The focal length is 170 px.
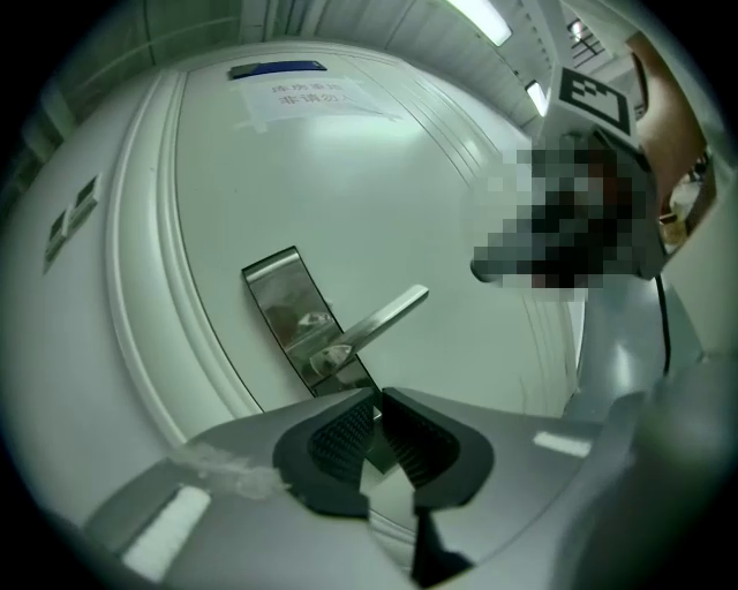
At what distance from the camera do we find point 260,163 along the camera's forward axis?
18.9cm

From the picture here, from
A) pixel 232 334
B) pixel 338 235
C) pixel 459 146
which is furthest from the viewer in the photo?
pixel 459 146

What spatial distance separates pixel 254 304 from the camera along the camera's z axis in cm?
16.6

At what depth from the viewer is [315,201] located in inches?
8.38

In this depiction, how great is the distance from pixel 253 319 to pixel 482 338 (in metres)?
0.364

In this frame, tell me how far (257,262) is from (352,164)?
215 mm

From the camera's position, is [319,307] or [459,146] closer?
[319,307]

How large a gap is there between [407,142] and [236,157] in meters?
0.330

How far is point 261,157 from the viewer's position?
190mm

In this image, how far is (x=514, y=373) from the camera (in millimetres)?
321

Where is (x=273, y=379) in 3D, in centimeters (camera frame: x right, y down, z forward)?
(-10.4, 8.9, 16.1)

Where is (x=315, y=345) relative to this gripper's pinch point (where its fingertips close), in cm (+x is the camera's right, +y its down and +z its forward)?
(-6.8, -0.1, 6.8)

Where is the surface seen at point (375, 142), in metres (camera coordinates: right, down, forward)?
(0.008, -0.297, 0.269)

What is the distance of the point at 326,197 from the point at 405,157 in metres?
0.202

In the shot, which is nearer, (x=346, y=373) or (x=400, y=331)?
(x=346, y=373)

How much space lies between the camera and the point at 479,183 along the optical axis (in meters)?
0.370

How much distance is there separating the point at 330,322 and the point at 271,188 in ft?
0.640

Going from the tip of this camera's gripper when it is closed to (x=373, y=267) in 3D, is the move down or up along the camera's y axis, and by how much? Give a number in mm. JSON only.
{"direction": "up", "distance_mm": 92}

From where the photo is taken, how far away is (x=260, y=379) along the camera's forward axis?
0.513ft

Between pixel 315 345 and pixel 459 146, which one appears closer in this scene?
pixel 315 345

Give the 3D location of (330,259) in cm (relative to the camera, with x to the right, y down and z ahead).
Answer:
(-5.1, -4.6, 21.0)

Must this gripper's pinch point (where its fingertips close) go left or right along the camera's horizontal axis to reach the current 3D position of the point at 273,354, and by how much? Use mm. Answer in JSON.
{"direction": "left", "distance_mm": 111}

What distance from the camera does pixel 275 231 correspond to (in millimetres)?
188

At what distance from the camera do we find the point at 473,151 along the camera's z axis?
405 mm

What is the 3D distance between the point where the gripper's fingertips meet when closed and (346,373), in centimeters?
9.1

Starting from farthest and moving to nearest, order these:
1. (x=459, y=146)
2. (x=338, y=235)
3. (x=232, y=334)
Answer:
(x=459, y=146) → (x=338, y=235) → (x=232, y=334)

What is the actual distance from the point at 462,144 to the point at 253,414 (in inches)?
29.80
